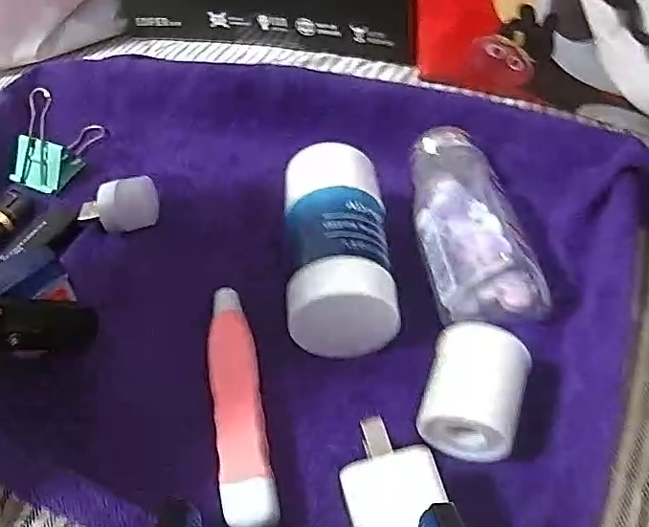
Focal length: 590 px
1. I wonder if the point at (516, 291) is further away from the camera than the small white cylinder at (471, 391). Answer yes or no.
yes
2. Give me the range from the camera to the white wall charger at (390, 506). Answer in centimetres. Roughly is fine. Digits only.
14
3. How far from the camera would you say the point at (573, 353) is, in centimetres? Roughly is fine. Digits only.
17
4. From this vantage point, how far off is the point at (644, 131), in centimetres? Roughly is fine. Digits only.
27
